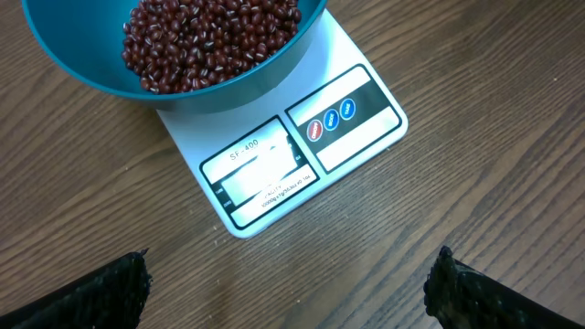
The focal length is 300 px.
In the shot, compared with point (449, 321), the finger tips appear higher.
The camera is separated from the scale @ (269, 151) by 21.2 cm.
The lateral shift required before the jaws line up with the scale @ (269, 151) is 1.7 cm to the left.
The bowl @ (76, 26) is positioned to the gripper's left.
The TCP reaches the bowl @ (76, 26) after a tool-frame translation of 12.9 cm to the left, 6.9 cm up and 12.2 cm forward.
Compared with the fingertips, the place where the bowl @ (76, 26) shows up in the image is higher.
